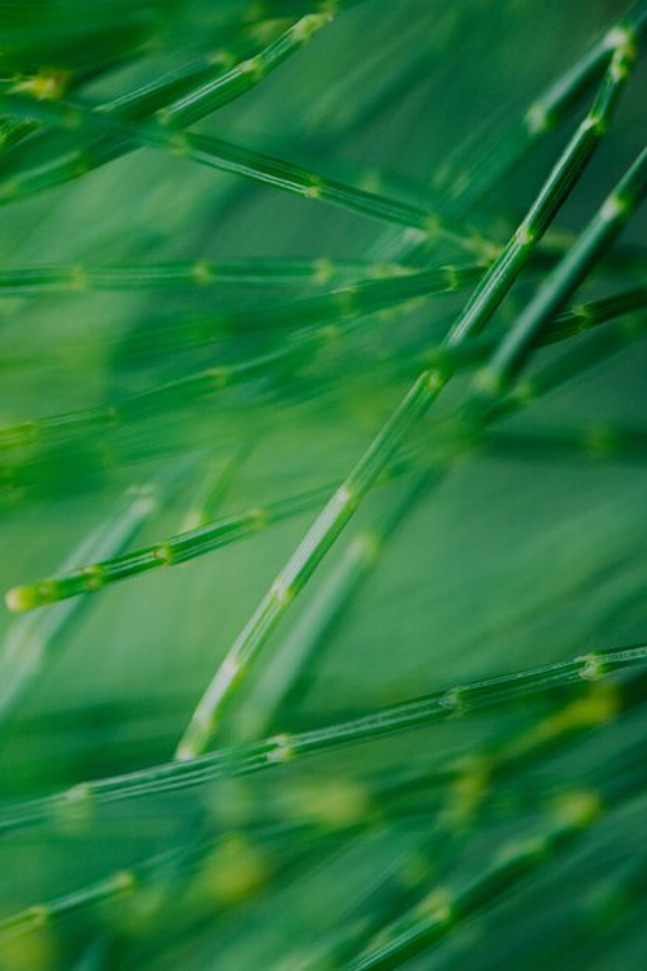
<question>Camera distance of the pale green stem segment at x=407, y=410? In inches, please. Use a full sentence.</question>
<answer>The photo places the pale green stem segment at x=407, y=410 at a depth of 5in.</answer>
